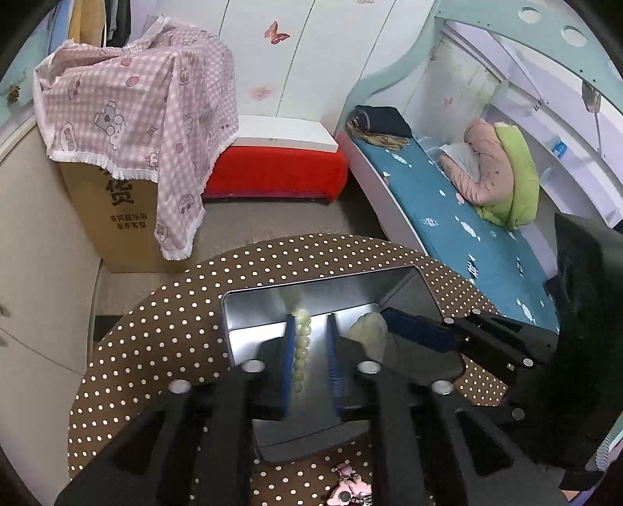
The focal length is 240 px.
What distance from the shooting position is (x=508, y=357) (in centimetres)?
9.1

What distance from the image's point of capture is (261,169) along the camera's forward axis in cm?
106.6

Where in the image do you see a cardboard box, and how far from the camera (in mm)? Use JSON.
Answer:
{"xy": [113, 218], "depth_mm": 603}

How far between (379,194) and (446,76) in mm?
1098

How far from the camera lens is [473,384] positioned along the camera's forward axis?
0.646 ft

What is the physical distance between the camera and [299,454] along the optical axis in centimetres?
8.5

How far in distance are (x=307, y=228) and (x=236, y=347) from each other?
1111mm

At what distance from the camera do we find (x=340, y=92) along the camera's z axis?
1.135 m

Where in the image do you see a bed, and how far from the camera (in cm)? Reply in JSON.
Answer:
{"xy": [467, 234], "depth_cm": 93.1}

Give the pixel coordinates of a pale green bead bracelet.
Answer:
[303,343]

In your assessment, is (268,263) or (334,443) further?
(268,263)

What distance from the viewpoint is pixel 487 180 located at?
1020mm

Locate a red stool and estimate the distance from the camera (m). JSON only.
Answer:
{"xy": [277, 171], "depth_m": 1.107}

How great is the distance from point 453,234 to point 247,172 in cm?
96.6

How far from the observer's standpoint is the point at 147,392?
0.126 m

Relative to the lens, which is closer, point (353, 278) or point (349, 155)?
point (353, 278)

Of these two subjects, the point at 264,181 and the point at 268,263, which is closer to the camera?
the point at 268,263

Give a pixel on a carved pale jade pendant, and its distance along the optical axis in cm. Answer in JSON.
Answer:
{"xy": [368, 335], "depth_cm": 13.6}

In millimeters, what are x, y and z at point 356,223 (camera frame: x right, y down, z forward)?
(256, -221, 1383)

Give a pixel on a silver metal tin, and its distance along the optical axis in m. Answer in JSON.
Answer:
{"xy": [249, 311], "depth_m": 0.149}

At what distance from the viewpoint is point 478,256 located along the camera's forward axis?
0.860 meters

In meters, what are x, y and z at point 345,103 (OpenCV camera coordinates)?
(0.196, -0.925, 1.192)

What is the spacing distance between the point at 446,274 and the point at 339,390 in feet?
0.894
